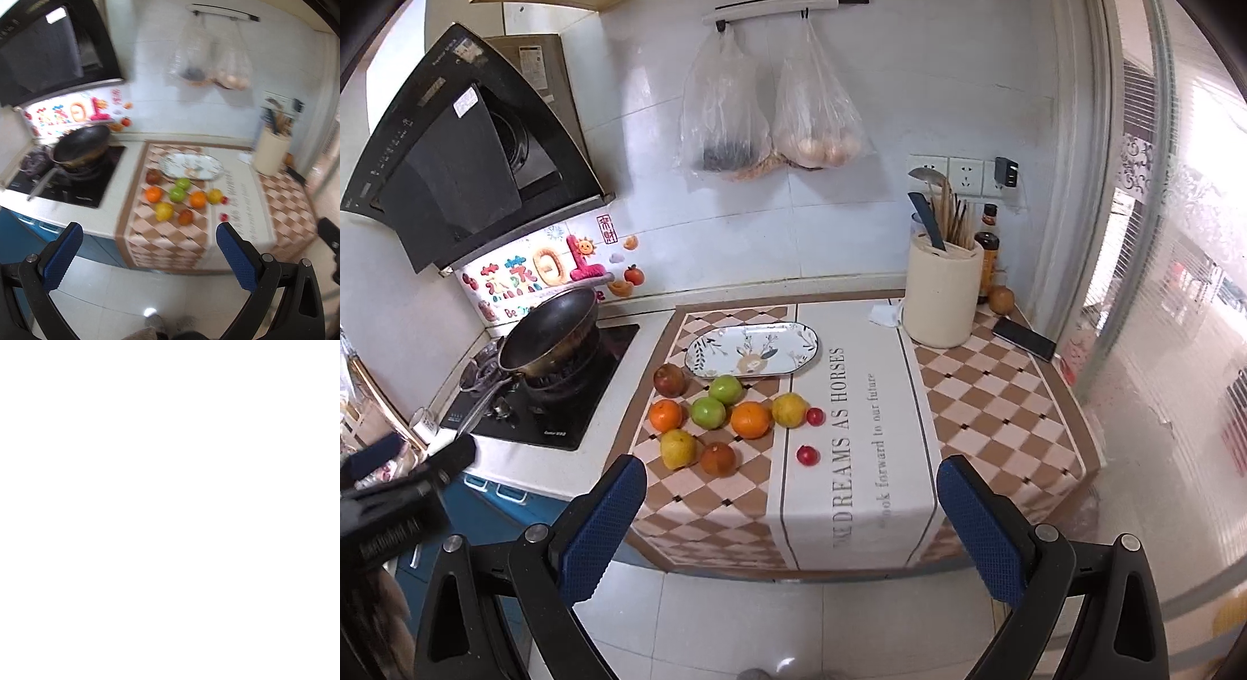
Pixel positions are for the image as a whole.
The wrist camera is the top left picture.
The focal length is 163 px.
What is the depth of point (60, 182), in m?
0.741
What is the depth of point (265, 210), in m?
0.503
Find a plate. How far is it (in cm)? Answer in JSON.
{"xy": [216, 169], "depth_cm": 67.2}
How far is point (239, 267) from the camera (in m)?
0.072
